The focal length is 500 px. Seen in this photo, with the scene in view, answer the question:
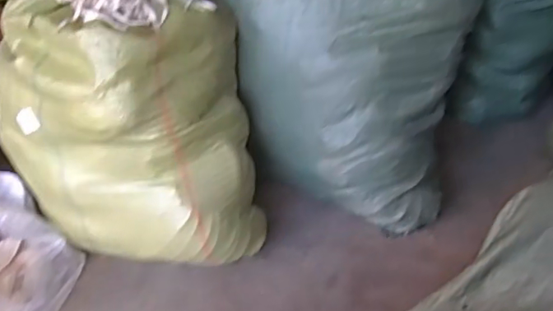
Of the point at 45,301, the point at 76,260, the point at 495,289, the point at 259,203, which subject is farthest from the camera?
the point at 259,203

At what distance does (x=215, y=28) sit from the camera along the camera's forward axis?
1.075m

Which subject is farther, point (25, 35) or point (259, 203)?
point (259, 203)

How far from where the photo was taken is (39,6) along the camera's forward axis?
3.175ft

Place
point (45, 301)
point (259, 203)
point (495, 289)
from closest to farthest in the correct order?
point (495, 289) → point (45, 301) → point (259, 203)

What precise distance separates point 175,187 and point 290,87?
37.7cm

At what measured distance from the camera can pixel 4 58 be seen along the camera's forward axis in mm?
1041

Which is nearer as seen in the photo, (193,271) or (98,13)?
(98,13)

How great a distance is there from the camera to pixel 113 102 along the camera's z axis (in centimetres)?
93.1

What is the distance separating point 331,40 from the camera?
1172mm

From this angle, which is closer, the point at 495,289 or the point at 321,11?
the point at 495,289

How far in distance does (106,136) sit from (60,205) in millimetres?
273

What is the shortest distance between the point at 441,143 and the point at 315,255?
527 mm

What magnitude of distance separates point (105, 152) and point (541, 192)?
0.860 m

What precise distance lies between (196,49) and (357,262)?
0.649 m

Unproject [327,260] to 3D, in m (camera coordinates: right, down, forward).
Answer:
(0.129, 0.263, 1.268)

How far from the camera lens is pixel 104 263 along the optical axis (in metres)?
1.220

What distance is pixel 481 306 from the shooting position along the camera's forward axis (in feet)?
3.131

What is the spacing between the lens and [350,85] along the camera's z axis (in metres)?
1.192

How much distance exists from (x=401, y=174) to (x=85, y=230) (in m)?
0.776

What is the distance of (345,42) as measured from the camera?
1.168 m

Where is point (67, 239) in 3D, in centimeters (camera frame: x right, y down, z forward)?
(-48.7, 19.7, 121.2)

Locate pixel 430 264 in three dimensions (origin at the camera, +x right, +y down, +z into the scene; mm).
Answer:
(375, 263, 1207)
